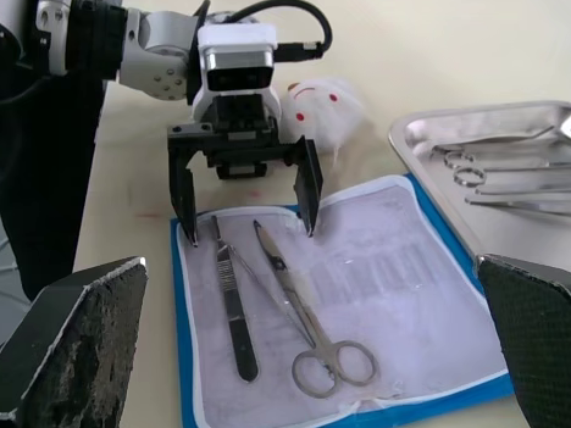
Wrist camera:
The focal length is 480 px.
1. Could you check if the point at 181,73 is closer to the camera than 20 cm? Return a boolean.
false
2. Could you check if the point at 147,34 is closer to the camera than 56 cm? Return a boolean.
true
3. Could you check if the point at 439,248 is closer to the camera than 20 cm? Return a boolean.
false
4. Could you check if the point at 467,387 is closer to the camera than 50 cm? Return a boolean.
true
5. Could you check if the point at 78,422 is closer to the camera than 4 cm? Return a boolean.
false
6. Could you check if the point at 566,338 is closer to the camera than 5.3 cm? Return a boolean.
false
